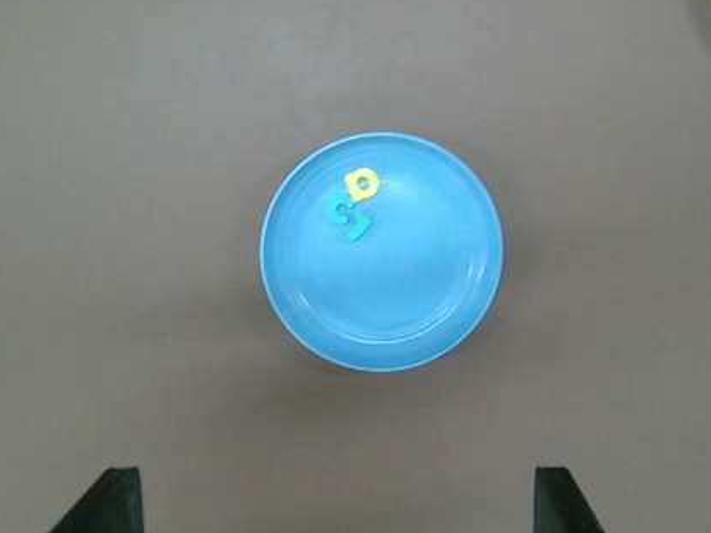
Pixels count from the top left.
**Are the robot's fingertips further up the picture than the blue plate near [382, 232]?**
No.

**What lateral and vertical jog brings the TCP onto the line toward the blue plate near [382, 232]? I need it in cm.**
Centering the claw on the blue plate means moving it 1.0 cm to the right and 2.6 cm up.

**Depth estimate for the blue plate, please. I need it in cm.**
The blue plate lies at roughly 56.0 cm from the camera.

